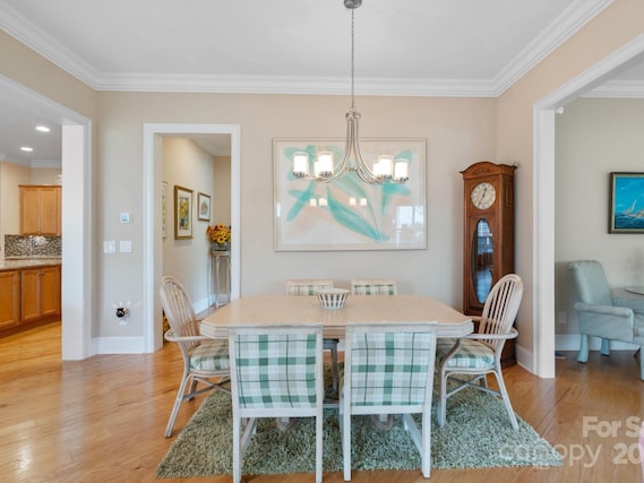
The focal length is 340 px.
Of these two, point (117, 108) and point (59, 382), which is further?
point (117, 108)

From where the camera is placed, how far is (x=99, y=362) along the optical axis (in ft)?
11.2

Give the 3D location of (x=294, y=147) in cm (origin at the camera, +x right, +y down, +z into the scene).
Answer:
(-28, -97, 356)

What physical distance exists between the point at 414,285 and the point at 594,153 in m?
2.35

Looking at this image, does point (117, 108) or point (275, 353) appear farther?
point (117, 108)

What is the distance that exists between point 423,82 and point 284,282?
2532 millimetres

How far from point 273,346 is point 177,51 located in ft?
9.17

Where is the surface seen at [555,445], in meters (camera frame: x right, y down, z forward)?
(1.37, 1.20, 1.95)

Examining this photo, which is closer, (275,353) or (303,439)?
(275,353)

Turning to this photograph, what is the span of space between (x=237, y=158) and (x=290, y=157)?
1.80ft

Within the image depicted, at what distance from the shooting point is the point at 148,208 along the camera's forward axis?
11.8 feet

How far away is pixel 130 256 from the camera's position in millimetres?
3610

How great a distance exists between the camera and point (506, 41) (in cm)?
278

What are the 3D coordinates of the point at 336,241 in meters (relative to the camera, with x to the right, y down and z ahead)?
(0.16, 0.00, 3.58)

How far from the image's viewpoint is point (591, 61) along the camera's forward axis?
2.32m

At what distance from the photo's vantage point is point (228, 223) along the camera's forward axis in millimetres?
6632

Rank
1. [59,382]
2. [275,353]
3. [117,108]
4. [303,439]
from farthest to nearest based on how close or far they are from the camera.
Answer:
[117,108] → [59,382] → [303,439] → [275,353]

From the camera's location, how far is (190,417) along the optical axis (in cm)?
237

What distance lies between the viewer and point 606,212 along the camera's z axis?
3.47 meters

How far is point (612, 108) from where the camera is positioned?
3.47 metres

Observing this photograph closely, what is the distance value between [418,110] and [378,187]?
0.93 m

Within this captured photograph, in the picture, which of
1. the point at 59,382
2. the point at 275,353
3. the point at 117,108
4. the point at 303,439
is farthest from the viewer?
the point at 117,108

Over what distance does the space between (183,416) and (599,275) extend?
3.90 meters
